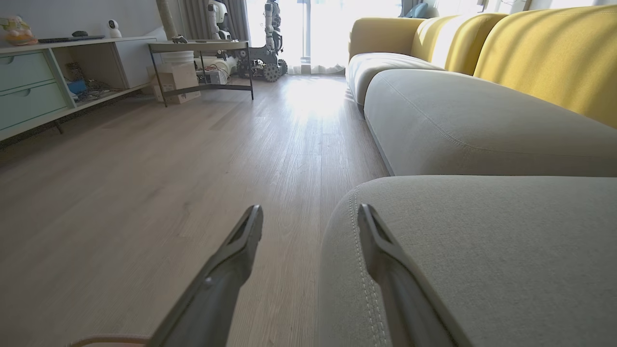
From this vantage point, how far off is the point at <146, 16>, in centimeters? 234.3 centimeters from the camera.
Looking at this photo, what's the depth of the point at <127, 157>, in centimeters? Close to 122.1 centimeters.
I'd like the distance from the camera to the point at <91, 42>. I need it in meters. Roughly 1.461 meters.
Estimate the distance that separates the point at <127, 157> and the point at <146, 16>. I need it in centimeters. The distance is about 199.1 centimeters.
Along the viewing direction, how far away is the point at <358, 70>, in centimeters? Its depth is about 179.6 centimeters.
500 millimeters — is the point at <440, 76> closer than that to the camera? no
